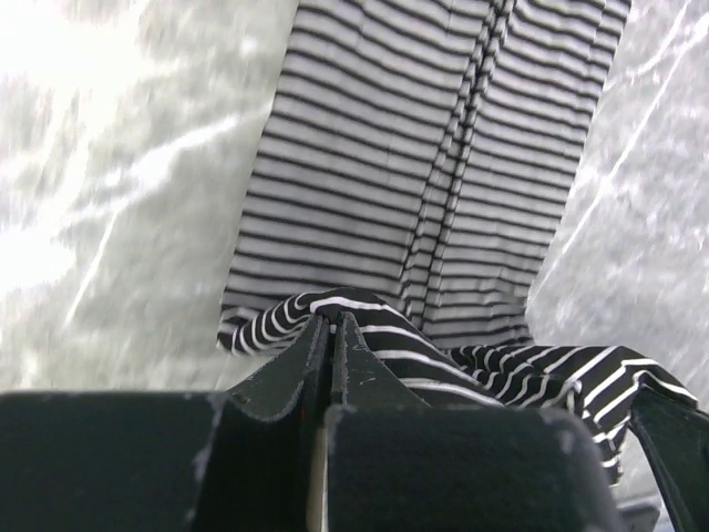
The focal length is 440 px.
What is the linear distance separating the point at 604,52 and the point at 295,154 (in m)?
0.21

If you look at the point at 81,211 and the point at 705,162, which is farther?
the point at 705,162

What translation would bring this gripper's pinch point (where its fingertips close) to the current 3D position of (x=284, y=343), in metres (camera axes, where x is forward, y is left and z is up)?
(0.039, 0.024, -0.014)

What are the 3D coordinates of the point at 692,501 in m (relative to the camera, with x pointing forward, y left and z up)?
(0.185, -0.146, -0.100)

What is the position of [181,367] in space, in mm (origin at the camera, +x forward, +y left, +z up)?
(219, 87, -50)

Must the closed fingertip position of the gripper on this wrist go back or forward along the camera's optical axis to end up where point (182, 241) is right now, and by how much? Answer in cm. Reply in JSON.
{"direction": "forward", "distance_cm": 5.3}

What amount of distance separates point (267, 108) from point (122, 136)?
6.4 centimetres

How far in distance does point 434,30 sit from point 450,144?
58 millimetres

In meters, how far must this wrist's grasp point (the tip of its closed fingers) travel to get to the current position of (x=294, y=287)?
0.08

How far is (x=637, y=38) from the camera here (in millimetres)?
286

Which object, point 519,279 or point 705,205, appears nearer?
point 519,279

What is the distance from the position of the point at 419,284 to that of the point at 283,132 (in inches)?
4.59

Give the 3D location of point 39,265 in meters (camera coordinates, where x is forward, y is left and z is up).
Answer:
(0.181, 0.132, 0.001)

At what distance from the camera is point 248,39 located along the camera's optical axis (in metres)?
0.19

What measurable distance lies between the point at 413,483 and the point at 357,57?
21.1 cm

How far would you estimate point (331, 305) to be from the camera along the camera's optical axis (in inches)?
6.17

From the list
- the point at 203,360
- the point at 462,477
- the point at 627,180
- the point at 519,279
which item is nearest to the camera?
the point at 462,477

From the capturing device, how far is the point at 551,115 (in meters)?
0.27

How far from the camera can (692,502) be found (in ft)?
0.60

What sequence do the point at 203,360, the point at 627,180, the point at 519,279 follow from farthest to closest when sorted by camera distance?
the point at 627,180 > the point at 519,279 > the point at 203,360

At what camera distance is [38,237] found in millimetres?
178

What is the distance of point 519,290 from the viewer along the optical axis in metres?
0.30

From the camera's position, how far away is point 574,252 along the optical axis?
320mm

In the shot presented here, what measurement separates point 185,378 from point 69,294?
0.223 ft

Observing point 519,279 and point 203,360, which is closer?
point 203,360

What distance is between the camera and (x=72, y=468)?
0.03m

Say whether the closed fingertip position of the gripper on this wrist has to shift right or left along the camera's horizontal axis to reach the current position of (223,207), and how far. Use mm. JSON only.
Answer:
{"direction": "left", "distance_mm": 56}
